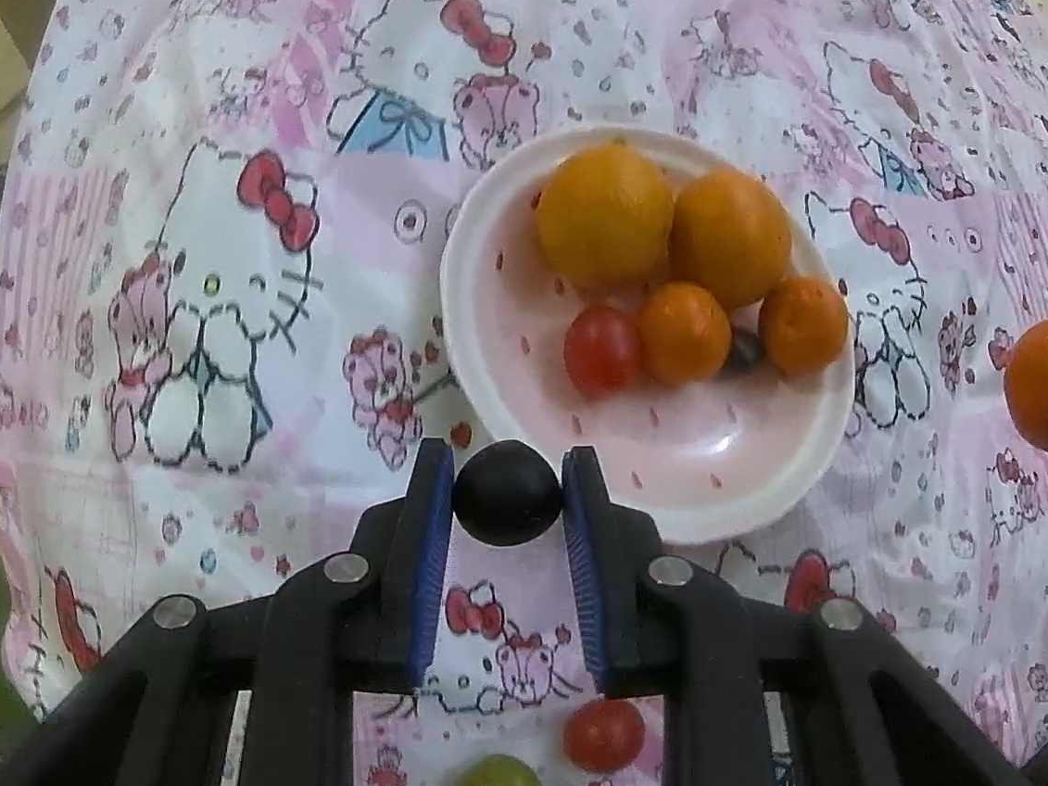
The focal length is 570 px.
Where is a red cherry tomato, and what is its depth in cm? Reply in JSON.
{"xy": [601, 351], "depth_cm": 22.1}
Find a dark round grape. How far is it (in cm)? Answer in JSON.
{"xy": [506, 492], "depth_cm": 11.2}
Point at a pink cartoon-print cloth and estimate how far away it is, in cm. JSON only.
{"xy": [280, 113], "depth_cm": 23.8}
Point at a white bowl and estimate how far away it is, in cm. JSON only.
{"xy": [687, 464], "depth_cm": 22.8}
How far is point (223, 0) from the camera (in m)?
0.256
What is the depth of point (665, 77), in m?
0.300
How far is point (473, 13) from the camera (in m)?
0.300
